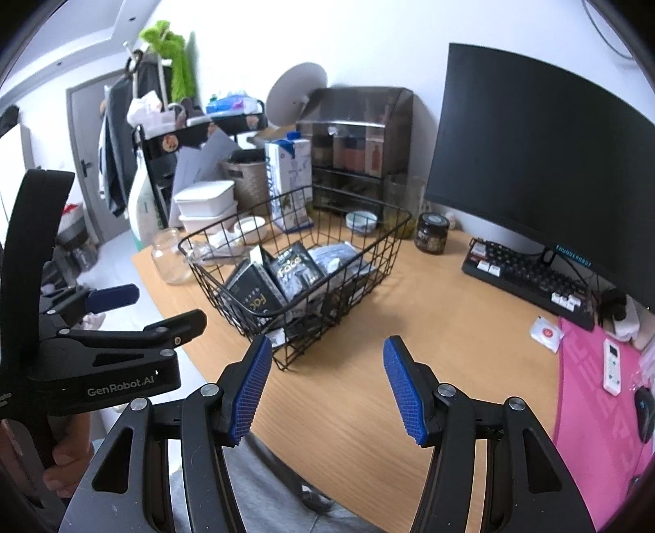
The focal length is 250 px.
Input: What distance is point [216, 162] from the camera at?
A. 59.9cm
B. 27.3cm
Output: A
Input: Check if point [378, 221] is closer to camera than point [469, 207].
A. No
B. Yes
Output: A
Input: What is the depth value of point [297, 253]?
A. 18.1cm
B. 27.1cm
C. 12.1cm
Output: B
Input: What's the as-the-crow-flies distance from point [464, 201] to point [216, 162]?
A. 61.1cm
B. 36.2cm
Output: A
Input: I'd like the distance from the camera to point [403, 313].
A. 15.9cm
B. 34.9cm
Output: B
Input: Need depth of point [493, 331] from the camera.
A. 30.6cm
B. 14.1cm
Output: A
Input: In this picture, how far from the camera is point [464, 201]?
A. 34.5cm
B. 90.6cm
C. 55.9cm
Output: A
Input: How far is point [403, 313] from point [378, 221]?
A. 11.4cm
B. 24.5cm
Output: B
